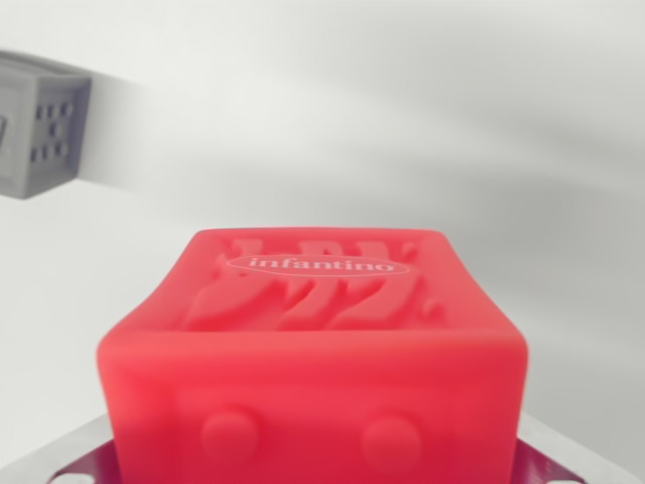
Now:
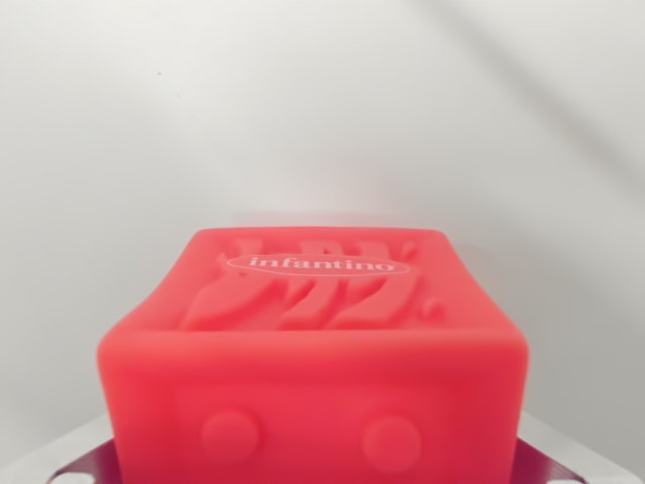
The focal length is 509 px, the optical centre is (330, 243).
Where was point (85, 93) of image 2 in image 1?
[596, 254]
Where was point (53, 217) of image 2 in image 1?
[590, 307]
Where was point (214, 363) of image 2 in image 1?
moved
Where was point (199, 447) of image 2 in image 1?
moved
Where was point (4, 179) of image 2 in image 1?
[567, 300]
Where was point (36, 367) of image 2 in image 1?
[591, 373]
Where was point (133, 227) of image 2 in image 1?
[624, 299]
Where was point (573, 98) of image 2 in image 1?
out of view
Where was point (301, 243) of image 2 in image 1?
moved
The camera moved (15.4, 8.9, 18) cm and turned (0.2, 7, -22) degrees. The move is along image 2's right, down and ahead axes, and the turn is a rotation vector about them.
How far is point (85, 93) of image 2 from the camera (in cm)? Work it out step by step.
Match in image 1: (596, 254)
Lens distortion: small
With the camera's turn undone = (596, 254) rotated by (-0.2, -7, 22) degrees = (501, 338)
Disparity in x = 501 - 85 = 416 px
Pixels from centre = 501 - 330 = 171 px
Depth = (focal length · move right - pixels from centre · move ahead) / disparity = (509 · 15.4 - 171 · 18) / 416 = (7838.6 - 3078) / 416 = 4760.6 / 416 = 11.4 cm
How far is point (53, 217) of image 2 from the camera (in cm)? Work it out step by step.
Match in image 1: (590, 307)
Lens distortion: small
With the camera's turn undone = (590, 307) rotated by (-0.2, -7, 22) degrees = (477, 383)
Disparity in x = 477 - 53 = 424 px
Pixels from centre = 477 - 330 = 147 px
Depth = (focal length · move right - pixels from centre · move ahead) / disparity = (509 · 15.4 - 147 · 18) / 424 = (7838.6 - 2646) / 424 = 5192.6 / 424 = 12.2 cm
